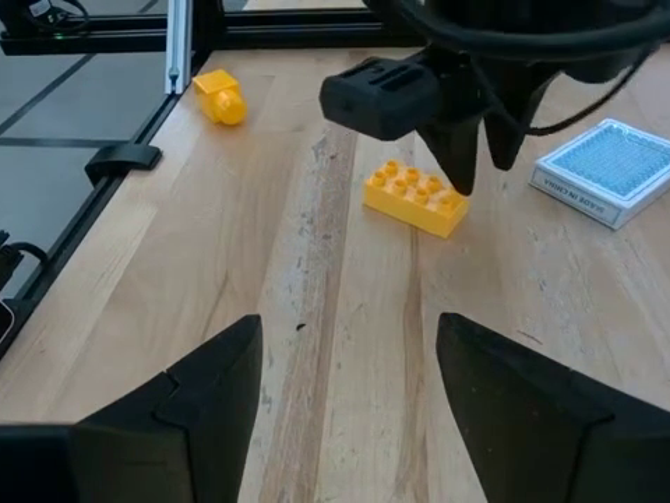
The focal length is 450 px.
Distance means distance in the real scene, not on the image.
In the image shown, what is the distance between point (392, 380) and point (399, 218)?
0.12 m

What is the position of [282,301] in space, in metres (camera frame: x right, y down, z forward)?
(-0.031, 0.029, 0.264)

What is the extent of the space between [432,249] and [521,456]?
22.1 centimetres

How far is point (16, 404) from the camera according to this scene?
22.0 centimetres

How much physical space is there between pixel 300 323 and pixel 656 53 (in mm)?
468

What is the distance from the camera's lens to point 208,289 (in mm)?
271

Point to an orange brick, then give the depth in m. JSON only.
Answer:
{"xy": [416, 199], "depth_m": 0.293}

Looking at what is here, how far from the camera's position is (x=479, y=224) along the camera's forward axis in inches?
11.98

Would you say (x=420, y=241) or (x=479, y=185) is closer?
(x=420, y=241)

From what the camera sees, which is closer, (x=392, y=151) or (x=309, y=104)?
(x=392, y=151)

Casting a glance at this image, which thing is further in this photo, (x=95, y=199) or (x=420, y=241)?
(x=95, y=199)

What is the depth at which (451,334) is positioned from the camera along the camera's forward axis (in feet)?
0.32

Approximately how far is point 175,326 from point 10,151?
6.750 feet

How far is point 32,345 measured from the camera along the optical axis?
0.24 meters

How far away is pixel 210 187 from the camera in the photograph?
342mm

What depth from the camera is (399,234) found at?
0.30 metres

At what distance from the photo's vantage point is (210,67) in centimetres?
49.5

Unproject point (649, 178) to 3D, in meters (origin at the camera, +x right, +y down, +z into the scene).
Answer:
(0.202, -0.047, 0.303)
